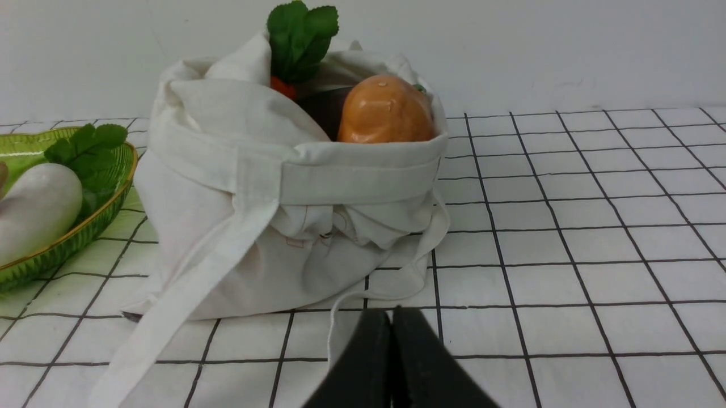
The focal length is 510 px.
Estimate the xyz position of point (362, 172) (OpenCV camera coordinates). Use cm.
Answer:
(0.0, -1.9, 27.2)

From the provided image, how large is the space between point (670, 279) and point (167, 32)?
494 mm

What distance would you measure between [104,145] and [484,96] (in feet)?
1.22

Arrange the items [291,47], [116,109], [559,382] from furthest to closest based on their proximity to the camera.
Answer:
[116,109] > [291,47] > [559,382]

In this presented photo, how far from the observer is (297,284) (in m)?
0.31

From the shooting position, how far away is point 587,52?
51.5cm

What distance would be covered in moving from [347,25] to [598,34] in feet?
0.80

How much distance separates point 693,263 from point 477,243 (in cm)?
14.6

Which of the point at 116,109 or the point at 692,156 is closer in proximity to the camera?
the point at 692,156

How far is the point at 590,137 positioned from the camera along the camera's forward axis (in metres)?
0.50

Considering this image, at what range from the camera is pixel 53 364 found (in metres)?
0.31

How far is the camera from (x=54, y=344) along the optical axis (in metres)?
0.32

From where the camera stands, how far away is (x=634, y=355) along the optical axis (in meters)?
0.09

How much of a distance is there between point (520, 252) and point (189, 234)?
229 millimetres

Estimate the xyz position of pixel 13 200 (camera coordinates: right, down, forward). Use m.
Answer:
(-0.252, -0.006, 0.373)

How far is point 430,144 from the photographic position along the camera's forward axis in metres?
0.28

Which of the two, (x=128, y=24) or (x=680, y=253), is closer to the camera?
(x=680, y=253)

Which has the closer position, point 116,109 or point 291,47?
point 291,47

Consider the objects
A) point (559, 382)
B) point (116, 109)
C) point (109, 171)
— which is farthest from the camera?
point (116, 109)

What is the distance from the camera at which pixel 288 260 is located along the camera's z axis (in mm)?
299

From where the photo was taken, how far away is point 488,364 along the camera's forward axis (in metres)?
0.30

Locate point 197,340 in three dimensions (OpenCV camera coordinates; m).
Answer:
(-0.103, 0.082, 0.321)

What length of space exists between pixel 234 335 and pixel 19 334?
141 mm
